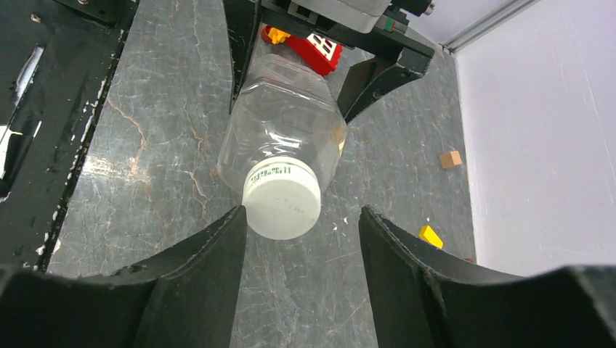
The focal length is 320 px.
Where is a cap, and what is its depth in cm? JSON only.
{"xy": [281, 198], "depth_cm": 15.3}
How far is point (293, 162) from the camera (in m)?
0.16
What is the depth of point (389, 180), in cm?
56.8
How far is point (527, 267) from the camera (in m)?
0.59
